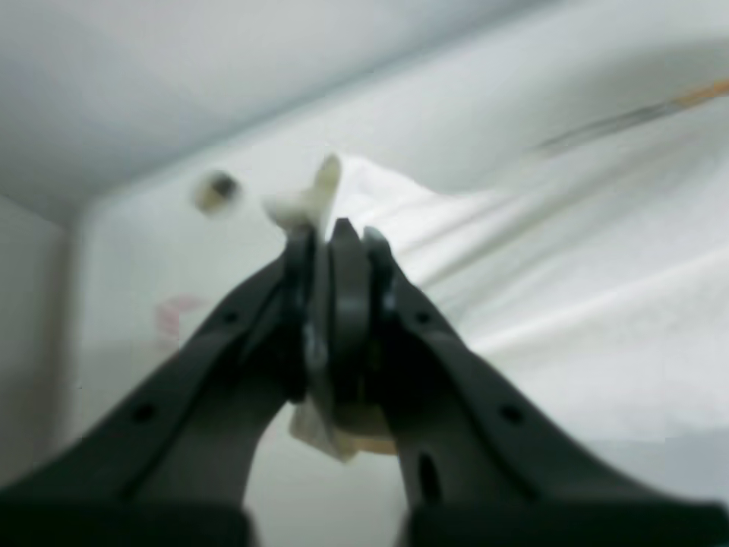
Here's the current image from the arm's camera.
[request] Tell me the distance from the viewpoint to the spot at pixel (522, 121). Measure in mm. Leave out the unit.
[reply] 463
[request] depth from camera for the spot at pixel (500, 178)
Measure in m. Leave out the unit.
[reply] 0.445
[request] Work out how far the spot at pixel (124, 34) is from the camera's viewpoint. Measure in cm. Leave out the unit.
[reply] 50.4
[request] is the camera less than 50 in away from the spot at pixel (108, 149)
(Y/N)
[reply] Y
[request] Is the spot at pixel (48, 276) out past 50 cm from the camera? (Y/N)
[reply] Y
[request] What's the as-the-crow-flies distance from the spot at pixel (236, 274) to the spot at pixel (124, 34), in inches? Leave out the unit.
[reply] 13.3
